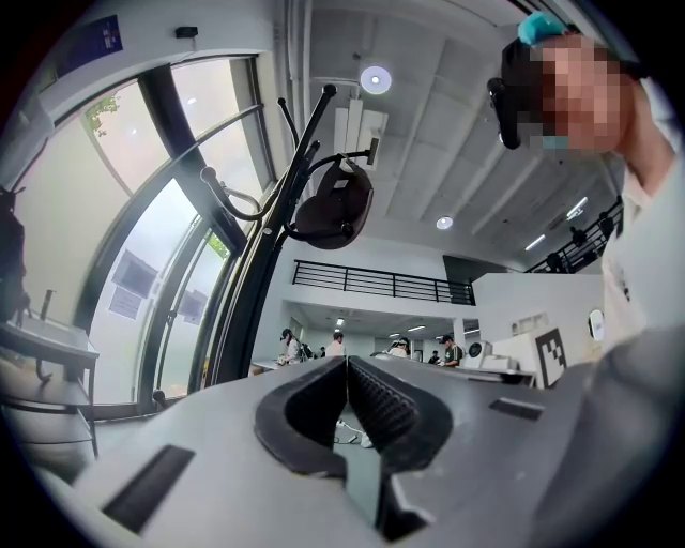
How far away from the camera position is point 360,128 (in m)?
2.640

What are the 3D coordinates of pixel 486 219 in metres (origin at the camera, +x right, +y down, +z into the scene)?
(5.573, -2.197, 4.961)

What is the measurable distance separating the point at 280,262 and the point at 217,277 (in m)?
1.760

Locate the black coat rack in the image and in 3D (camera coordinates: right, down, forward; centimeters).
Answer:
[268,245], at (-11.5, -4.6, 23.0)

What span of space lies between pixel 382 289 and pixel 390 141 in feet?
13.521

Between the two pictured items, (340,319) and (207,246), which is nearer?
(207,246)

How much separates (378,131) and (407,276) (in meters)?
3.956

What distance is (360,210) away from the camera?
33.7 centimetres

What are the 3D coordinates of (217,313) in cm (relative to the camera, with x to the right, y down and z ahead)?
(-180.5, 53.3, 194.1)

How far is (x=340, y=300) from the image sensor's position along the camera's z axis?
423.0 centimetres

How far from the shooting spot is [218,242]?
189.3 centimetres

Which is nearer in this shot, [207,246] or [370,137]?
[207,246]

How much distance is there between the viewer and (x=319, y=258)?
193.67 inches

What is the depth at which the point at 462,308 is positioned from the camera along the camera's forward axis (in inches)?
174.05

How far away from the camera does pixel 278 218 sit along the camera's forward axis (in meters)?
0.245

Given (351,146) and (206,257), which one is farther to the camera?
(351,146)

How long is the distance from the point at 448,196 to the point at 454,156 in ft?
4.647

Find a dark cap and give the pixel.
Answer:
[334,204]

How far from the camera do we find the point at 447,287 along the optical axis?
16.127ft
